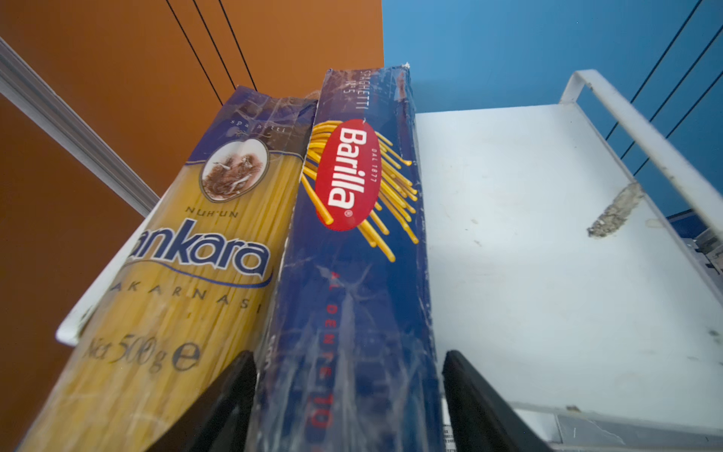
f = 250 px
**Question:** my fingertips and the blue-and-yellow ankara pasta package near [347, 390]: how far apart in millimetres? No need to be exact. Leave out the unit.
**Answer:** 26

